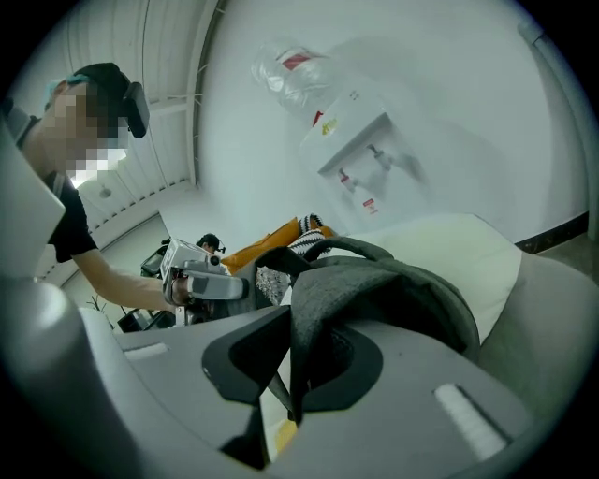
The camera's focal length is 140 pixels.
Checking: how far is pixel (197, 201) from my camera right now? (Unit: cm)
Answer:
265.7
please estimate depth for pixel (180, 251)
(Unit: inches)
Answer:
7.7
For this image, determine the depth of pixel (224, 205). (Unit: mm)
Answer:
2173
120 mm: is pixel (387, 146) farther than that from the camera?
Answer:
Yep
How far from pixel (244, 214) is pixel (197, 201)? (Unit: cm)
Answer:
184.3
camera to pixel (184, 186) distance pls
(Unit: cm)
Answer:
255.8
